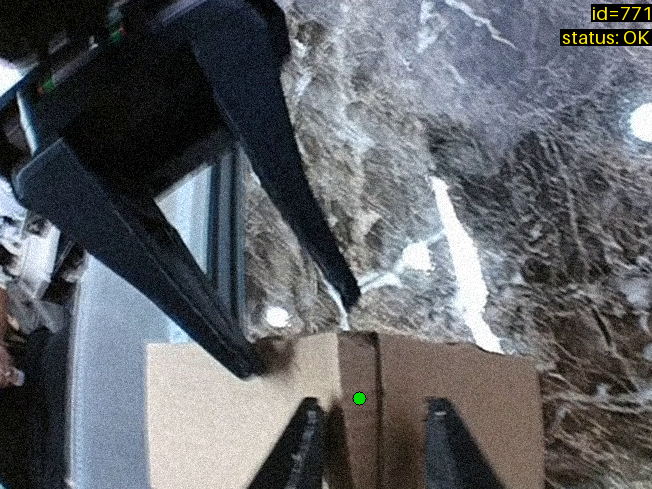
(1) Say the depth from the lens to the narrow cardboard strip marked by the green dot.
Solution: 3.7 inches
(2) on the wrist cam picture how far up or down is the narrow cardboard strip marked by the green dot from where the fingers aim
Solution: 0.2 inches up
